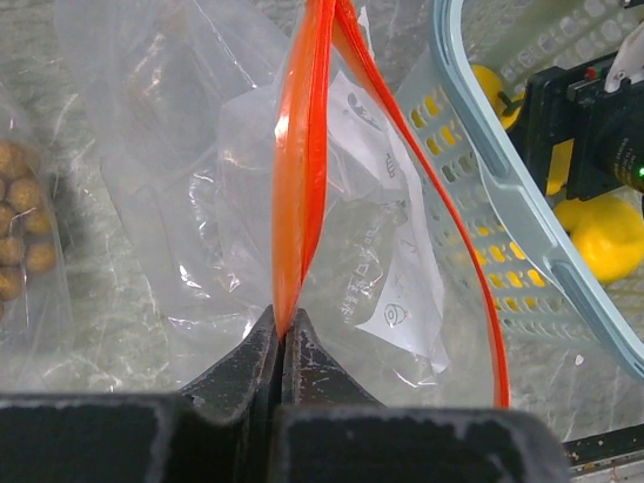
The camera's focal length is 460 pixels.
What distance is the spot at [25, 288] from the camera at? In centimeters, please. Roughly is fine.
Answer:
The camera is 28 centimeters from the spot at [25, 288].
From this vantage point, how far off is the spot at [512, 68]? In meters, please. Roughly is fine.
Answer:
About 0.42 meters.
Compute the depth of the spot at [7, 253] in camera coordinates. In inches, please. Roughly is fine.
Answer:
About 11 inches.
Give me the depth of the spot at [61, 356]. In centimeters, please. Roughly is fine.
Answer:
Estimated at 33 centimeters.
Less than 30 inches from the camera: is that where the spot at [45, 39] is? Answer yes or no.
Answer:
Yes.
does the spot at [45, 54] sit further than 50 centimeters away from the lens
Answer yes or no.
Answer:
No.
